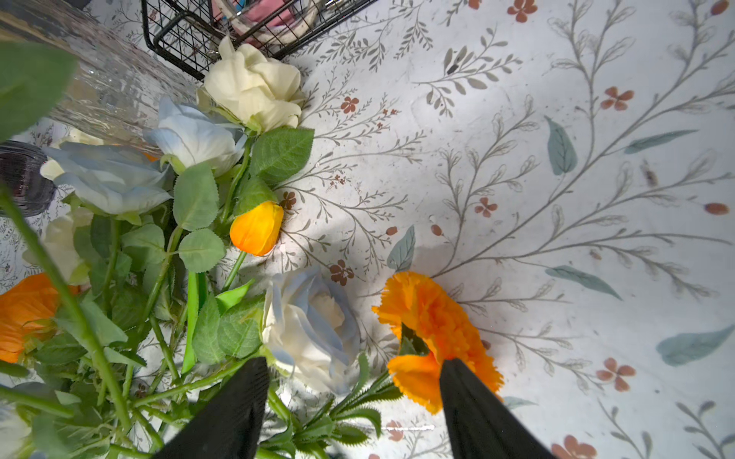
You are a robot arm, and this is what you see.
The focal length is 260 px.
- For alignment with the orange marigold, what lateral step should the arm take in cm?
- 3.8 cm right
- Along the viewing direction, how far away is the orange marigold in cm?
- About 13.5 cm
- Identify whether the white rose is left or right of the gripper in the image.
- Left
